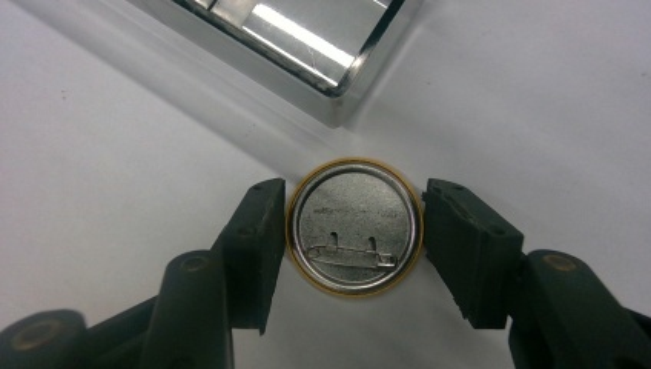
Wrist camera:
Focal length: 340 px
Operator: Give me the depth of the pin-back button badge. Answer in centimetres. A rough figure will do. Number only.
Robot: 9
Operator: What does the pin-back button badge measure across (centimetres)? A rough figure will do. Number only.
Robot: 4
